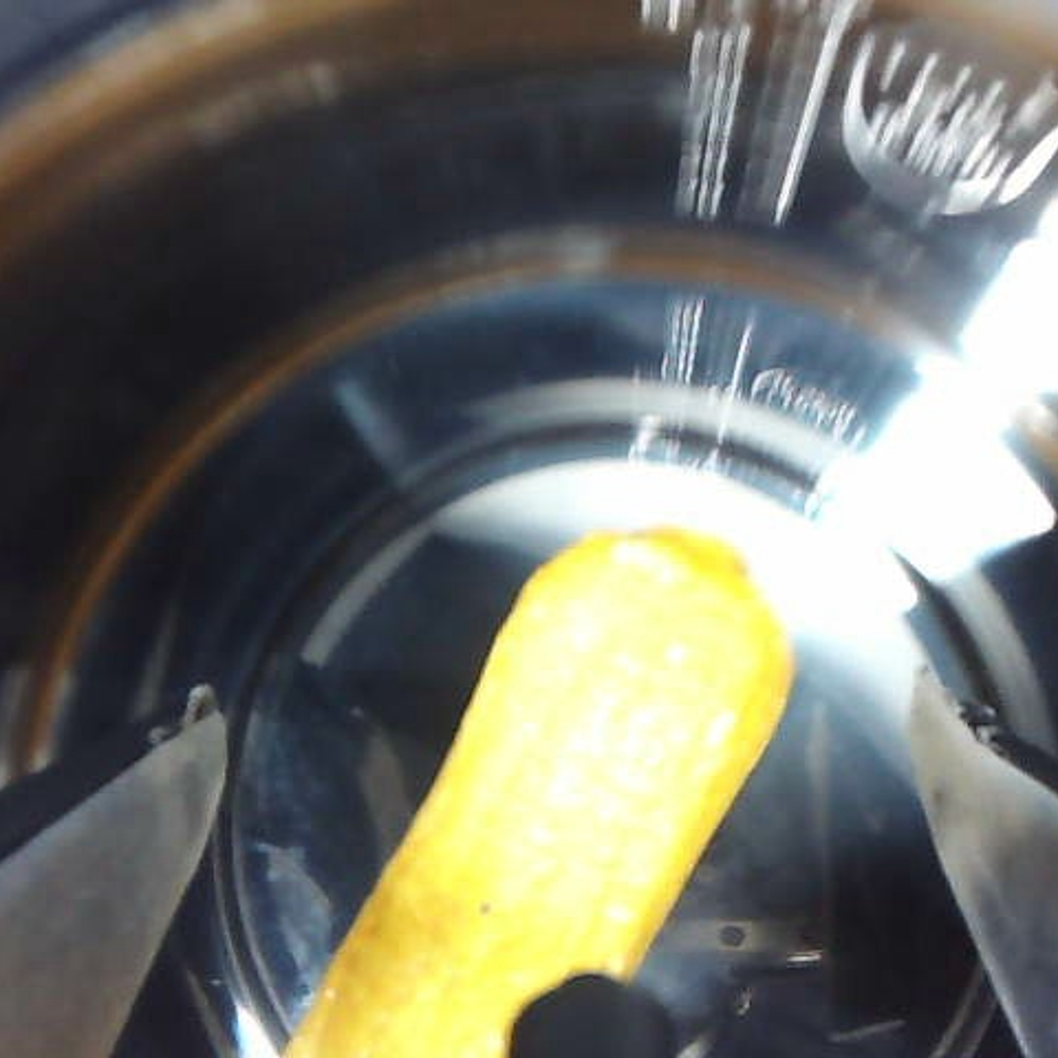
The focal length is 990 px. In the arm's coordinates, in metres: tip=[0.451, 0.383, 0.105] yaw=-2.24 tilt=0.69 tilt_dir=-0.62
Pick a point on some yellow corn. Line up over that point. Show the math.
Yellow corn: at (624, 664)
Where the gripper would land: (574, 717)
Offset right in the picture ~ 0.006 m
Offset up in the picture ~ 0.006 m
Picture right, in the arm's axes = (cos(yaw), sin(yaw)) = (cos(-2.24), sin(-2.24)) = (-0.620, -0.784)
Picture up, in the arm's axes = (-sin(yaw), cos(yaw)) = (0.784, -0.620)
Move = offset right * picture right + offset up * picture up = 0.006 * (-0.620, -0.784) + 0.006 * (0.784, -0.620) = (0.001, -0.008) m
Target = tip + move = (0.451, 0.383) + (0.001, -0.008) = (0.452, 0.375) m
Length of the move = sqrt(0.001**2 + (-0.008)**2) = 0.008 m
Lined up to begin with (within 0.02 m)? 0.008 < 0.02, so yes
